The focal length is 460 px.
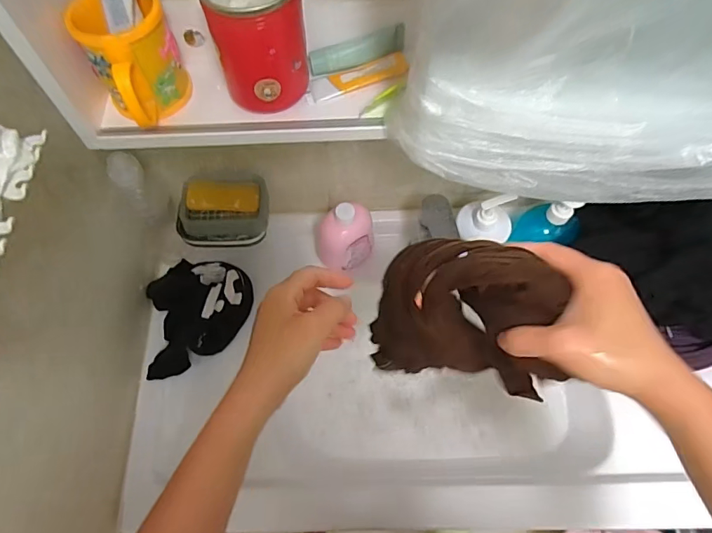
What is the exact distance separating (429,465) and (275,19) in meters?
0.641

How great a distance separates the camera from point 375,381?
2.458 feet

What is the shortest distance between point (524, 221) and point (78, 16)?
0.624 meters

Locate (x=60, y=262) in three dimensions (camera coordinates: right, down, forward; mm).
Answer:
(-330, -4, 494)

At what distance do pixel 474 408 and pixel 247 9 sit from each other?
0.624m

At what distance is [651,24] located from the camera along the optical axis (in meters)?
0.331

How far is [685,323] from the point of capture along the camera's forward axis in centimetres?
58.9

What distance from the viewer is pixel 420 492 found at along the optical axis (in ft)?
2.304

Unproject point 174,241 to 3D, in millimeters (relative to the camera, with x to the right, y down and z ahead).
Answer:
(-316, -42, 778)

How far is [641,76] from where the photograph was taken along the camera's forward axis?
0.367 m

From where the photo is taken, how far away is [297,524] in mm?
671

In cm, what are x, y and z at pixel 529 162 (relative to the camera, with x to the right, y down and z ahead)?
(15.9, -9.6, 43.1)

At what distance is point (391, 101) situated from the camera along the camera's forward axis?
46.0 centimetres

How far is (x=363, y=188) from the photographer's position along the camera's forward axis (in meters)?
0.736

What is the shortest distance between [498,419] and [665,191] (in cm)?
40.7

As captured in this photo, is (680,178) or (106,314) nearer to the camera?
(680,178)

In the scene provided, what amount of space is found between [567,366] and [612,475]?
1.380ft

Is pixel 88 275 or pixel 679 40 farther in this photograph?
pixel 88 275

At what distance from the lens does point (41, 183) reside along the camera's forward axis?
462 mm

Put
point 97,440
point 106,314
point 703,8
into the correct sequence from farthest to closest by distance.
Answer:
1. point 106,314
2. point 97,440
3. point 703,8

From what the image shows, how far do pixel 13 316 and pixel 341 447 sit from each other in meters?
0.493

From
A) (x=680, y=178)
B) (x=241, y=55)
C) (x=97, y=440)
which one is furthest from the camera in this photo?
(x=97, y=440)

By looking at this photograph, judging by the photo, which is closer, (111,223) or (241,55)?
(241,55)
